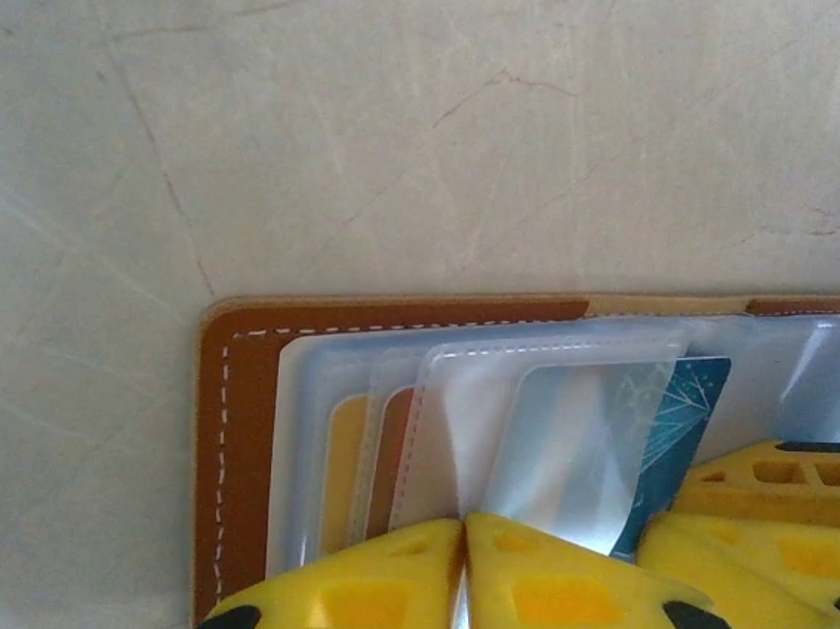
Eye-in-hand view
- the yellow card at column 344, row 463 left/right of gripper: Left
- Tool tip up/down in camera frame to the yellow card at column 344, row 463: Up
